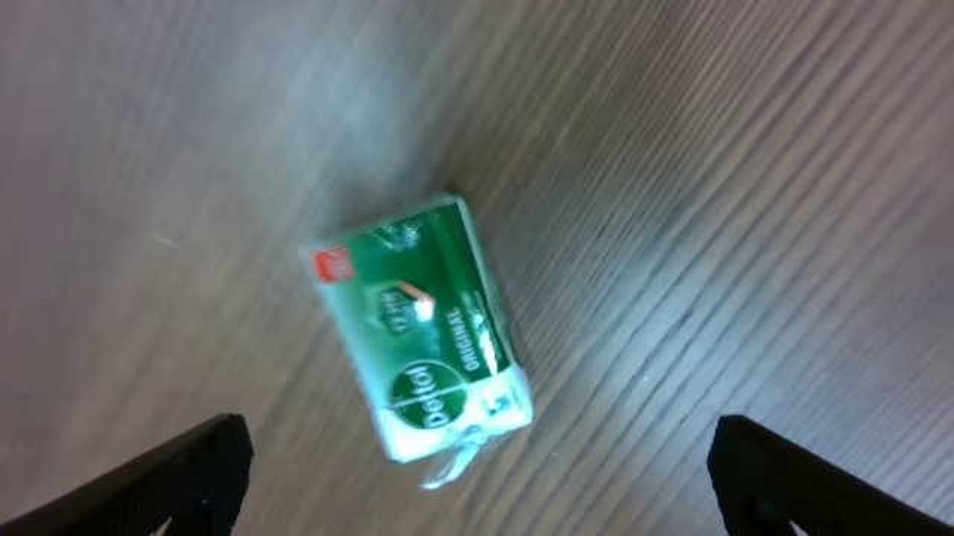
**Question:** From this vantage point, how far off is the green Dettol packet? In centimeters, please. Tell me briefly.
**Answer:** Along the camera's viewing axis, the green Dettol packet is 16 centimetres out.

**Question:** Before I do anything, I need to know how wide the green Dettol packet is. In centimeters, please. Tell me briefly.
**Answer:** For the green Dettol packet, the width is 6 centimetres.

